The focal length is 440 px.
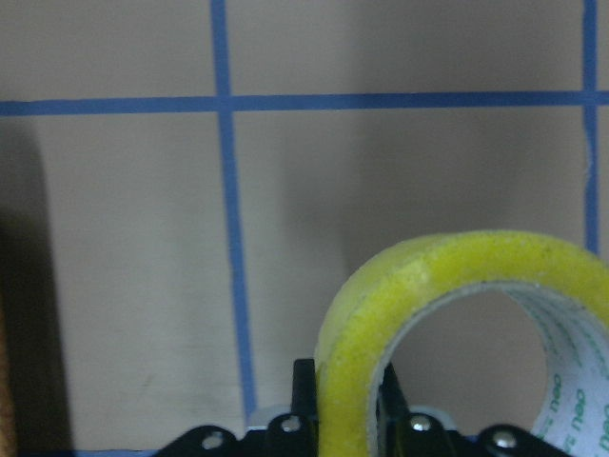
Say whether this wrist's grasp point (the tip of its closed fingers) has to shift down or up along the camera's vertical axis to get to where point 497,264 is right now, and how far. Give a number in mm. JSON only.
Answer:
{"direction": "up", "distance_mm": 48}

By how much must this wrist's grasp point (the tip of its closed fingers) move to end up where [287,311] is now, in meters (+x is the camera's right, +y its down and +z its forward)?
(-0.025, -0.004, 0.129)

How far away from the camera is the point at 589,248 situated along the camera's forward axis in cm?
28.2

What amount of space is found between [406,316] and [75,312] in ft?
0.815

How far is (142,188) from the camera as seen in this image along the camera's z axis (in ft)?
0.932

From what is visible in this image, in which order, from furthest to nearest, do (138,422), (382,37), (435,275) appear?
(138,422), (382,37), (435,275)

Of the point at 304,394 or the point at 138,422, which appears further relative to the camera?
the point at 138,422

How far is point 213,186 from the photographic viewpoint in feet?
0.930

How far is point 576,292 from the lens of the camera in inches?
5.18

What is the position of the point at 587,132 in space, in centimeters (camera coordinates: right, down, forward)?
(17.6, -6.1, 27.6)

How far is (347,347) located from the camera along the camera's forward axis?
12.6 cm

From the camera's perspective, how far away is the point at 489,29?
0.892 ft

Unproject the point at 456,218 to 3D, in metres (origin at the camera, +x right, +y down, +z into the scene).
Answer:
(0.095, -0.008, 0.281)

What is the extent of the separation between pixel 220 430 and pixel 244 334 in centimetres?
18.3

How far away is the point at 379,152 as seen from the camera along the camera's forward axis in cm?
27.9

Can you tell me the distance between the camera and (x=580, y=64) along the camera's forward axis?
10.74 inches

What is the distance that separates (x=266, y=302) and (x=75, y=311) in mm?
127

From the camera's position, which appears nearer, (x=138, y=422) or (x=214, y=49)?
(x=214, y=49)

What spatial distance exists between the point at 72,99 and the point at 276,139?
0.131 metres

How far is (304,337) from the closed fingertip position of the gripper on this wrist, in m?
0.132

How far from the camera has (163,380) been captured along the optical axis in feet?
0.967

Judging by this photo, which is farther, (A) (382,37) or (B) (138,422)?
(B) (138,422)

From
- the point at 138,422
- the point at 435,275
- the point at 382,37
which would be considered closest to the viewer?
the point at 435,275

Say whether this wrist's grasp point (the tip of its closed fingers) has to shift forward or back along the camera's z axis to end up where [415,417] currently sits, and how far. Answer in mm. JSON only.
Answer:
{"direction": "back", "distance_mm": 44}

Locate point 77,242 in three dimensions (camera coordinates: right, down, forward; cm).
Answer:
(-15.0, 0.8, 28.8)

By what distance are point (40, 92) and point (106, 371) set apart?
186 mm

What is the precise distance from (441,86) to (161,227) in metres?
0.199
